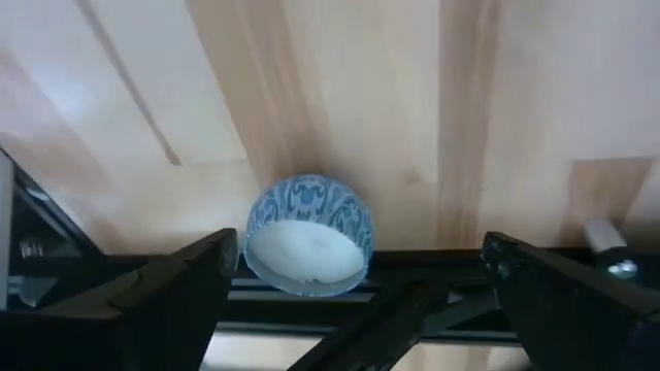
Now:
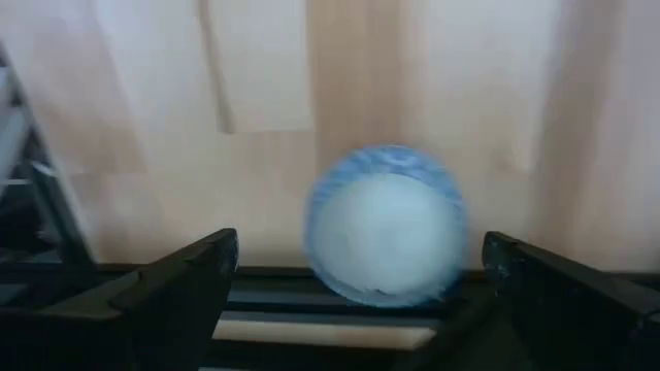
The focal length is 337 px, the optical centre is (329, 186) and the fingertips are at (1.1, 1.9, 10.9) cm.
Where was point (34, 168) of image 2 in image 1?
[32, 195]
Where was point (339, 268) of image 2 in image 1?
[278, 264]
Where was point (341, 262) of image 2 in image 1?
[280, 260]
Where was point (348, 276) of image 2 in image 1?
[286, 270]
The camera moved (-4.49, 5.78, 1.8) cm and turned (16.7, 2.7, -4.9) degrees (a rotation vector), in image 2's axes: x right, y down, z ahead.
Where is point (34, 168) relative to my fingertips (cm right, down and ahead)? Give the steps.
Match in image 1: (32, 195)
Lens distortion: small
With the camera's turn undone = (32, 195) rotated by (-16.7, -2.7, 4.9) degrees = (-15, 270)
Disparity in y = 270 - 168 = 102 px
Pixels from centre = 270 - 186 = 84 px
Depth = (focal length * move down - pixels from centre * move ahead) / disparity = (337 * 5.78 - 84 * 1.8) / 102 = (1947.86 - 151.2) / 102 = 1796.66 / 102 = 17.6 cm
Right of the camera ≈ -15.6 cm
Down from the camera ≈ -1.0 cm
From the fingertips = (right, down, depth) - fingertips = (-15.6, -1.0, 17.6) - (1.1, 1.9, 10.9) = (-16.7, -2.9, 6.7) cm
Would closing now pinch that exact spot? no
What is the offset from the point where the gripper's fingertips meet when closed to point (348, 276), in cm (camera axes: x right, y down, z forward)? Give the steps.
Match in image 1: (286, 270)
Lens distortion: small
With the camera's turn undone = (286, 270) rotated by (-16.7, -2.7, 4.9) degrees = (251, 382)
Disparity in y = 382 - 276 = 106 px
Pixels from centre = 382 - 186 = 196 px
Depth = (focal length * move down - pixels from centre * move ahead) / disparity = (337 * 5.78 - 196 * 1.8) / 106 = (1947.86 - 352.8) / 106 = 1595.06 / 106 = 15.0 cm
Right of the camera = (x - centre x) * depth / focal length = (348 - 329) * 15.0 / 337 = 0.8 cm
Down from the camera = (y - centre y) * depth / focal length = (276 - 186) * 15.0 / 337 = 4.0 cm
From the fingertips = (right, down, depth) - fingertips = (0.8, 4.0, 15.0) - (1.1, 1.9, 10.9) = (-0.3, 2.1, 4.1) cm
Would closing now pinch that exact spot? no
